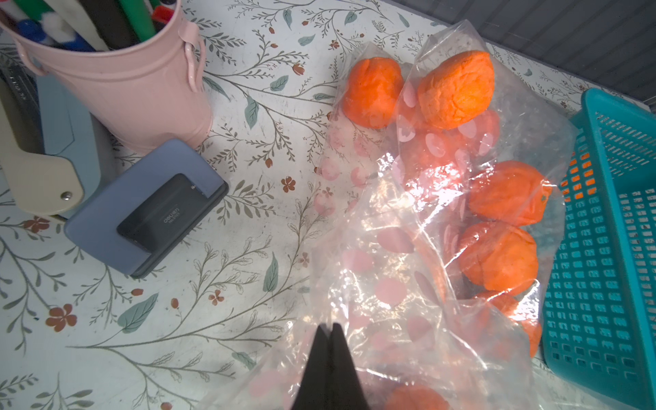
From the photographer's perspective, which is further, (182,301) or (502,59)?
(502,59)

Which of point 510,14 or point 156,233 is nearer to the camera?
point 156,233

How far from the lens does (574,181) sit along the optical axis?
0.955 ft

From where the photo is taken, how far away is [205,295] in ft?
0.682

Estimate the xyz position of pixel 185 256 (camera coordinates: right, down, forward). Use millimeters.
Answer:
(-131, 44, 211)

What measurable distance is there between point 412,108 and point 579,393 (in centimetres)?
39.2

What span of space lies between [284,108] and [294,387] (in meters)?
0.265

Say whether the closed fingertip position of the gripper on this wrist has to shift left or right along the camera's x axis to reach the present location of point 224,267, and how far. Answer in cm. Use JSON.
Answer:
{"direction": "left", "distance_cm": 9.8}

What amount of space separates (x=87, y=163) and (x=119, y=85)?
0.075 m

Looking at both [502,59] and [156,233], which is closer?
[156,233]

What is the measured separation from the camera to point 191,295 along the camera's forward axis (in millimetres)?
205

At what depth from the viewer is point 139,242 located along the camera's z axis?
0.624ft

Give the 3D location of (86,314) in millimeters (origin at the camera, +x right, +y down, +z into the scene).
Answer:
(-192, 82, 183)

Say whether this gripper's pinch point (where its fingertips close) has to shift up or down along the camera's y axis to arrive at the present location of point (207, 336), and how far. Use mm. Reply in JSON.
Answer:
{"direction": "down", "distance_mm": 57}

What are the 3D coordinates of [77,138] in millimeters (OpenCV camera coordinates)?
(-197, -49, 181)

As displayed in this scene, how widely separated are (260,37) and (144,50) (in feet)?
0.659

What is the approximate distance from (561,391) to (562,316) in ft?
0.291

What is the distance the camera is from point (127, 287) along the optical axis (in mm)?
194

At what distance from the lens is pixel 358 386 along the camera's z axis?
0.064 meters

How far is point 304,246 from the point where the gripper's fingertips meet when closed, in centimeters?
14.9

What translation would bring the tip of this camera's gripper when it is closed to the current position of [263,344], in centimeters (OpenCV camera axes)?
(-5.9, 6.9, 11.4)

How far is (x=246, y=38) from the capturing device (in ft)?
0.950

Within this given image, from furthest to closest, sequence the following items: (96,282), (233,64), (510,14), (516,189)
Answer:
(510,14) > (233,64) > (516,189) > (96,282)

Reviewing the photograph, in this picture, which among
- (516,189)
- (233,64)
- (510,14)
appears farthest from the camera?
(510,14)

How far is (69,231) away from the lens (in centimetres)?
15.3

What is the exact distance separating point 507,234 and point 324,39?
12.71 inches

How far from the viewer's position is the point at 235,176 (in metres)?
0.242
